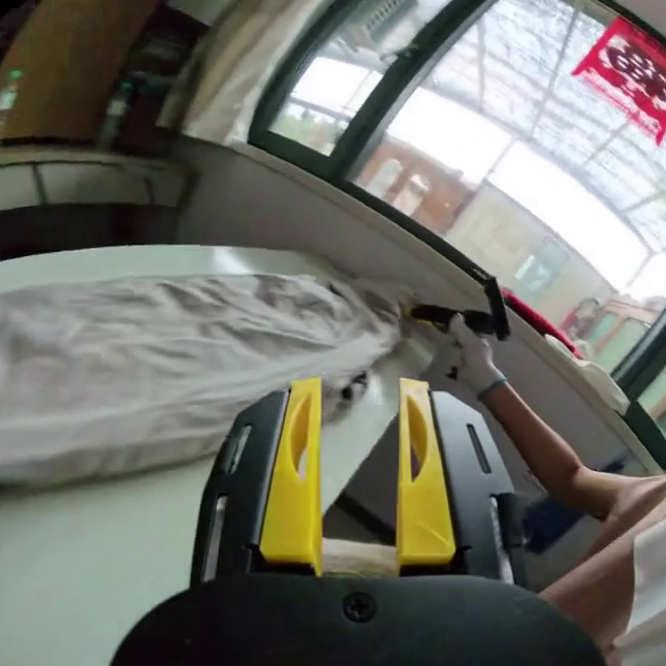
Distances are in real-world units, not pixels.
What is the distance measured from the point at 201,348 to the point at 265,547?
11.28 inches

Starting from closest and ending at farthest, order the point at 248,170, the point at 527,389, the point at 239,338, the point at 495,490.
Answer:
the point at 495,490 → the point at 239,338 → the point at 527,389 → the point at 248,170

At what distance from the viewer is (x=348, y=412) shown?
1.147 ft

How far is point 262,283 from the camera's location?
0.462m

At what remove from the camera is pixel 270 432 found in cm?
9.1

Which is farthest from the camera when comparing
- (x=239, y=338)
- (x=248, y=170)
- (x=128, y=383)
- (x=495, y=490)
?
(x=248, y=170)

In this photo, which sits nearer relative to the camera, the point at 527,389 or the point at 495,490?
the point at 495,490

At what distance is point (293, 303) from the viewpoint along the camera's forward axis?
476 mm

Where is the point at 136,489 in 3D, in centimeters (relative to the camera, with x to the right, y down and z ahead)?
(-15.3, 10.9, 17.1)

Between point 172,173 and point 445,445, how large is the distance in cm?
137.4

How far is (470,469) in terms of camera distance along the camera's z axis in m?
0.070

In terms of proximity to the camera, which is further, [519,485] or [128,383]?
[519,485]

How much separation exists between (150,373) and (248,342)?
129 mm

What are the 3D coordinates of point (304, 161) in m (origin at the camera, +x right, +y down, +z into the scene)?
(-0.141, -0.749, 1.170)

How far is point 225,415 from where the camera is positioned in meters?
0.250

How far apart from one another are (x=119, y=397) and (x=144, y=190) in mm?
1149

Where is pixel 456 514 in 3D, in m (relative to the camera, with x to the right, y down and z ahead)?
(0.030, 0.045, 0.058)

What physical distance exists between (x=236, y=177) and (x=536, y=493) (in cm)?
160.5

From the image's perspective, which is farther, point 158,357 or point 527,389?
point 527,389

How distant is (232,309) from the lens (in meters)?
0.389

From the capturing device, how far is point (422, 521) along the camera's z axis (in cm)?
5.8

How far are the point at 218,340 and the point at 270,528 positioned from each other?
0.982 ft

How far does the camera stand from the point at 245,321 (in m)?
0.378
